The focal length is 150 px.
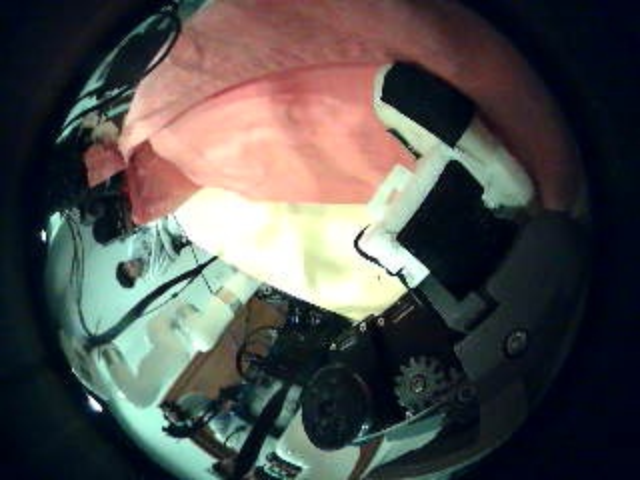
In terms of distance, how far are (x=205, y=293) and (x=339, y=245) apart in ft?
6.739

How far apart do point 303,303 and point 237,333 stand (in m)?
1.495

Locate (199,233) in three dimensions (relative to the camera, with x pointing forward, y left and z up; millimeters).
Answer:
(467, 424, 11)

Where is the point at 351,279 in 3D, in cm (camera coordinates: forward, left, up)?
(27.1, -6.8, -8.1)

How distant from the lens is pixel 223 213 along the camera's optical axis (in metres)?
0.329

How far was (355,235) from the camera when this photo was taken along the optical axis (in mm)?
218

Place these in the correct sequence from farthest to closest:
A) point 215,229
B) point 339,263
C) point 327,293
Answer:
1. point 215,229
2. point 327,293
3. point 339,263

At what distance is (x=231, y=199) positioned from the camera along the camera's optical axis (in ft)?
0.948

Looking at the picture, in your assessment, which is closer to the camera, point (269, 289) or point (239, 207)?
point (239, 207)

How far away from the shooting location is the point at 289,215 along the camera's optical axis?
0.248 m

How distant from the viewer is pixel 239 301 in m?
0.415

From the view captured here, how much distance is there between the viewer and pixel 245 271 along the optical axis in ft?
1.464

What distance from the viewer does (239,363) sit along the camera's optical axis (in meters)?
0.553

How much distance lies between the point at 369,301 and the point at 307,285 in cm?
14.2

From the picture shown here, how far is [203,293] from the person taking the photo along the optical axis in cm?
153.9

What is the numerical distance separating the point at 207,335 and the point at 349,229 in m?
0.451

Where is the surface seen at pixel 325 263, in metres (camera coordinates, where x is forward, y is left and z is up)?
(0.275, -0.019, -0.050)

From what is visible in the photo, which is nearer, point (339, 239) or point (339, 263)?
point (339, 239)

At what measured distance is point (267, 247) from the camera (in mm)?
323

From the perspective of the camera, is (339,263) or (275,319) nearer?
(339,263)

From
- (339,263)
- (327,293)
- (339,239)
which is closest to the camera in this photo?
(339,239)

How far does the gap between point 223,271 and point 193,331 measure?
6.223 ft

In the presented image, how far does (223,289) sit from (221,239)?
0.157m
